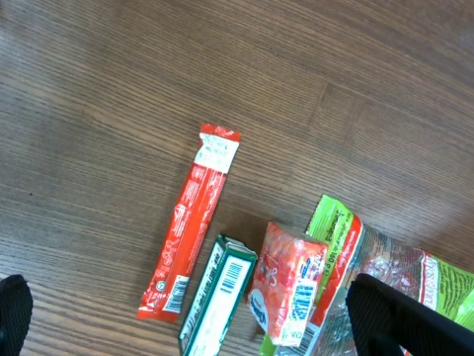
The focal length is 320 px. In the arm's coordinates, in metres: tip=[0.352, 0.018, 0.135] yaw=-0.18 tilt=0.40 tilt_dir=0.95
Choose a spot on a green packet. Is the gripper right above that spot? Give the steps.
Green packet: at (228, 270)
Where the gripper would land: (155, 204)
Error right in the image ≈ 0.048 m
Error up in the image ≈ -0.042 m
Image right, in the arm's axes = (cos(yaw), sin(yaw)) = (cos(-0.18), sin(-0.18)) = (0.984, -0.179)
Image up, in the arm's axes = (-sin(yaw), cos(yaw)) = (0.179, 0.984)
Move = error right × image right + error up × image up = 0.048 × (0.984, -0.179) + (-0.042) × (0.179, 0.984) = (0.040, -0.050) m
Target = tip + move = (0.352, 0.018) + (0.040, -0.050) = (0.392, -0.032) m
Distance to move = √(0.040² + (-0.050)²) = 0.064 m
Lined up (within 0.02 m)? 0.064 ≥ 0.02, so no
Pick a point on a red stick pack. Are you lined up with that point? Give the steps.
Red stick pack: at (192, 217)
Where the gripper would land: (155, 204)
Error right in the image ≈ 0.026 m
Error up in the image ≈ -0.008 m
Image right, in the arm's axes = (cos(yaw), sin(yaw)) = (cos(-0.18), sin(-0.18)) = (0.984, -0.179)
Image up, in the arm's axes = (-sin(yaw), cos(yaw)) = (0.179, 0.984)
Move = error right × image right + error up × image up = 0.026 × (0.984, -0.179) + (-0.008) × (0.179, 0.984) = (0.024, -0.013) m
Target = tip + move = (0.352, 0.018) + (0.024, -0.013) = (0.376, 0.005) m
Distance to move = √(0.024² + (-0.013)²) = 0.027 m
Lined up (within 0.02 m)? 0.027 ≥ 0.02, so no
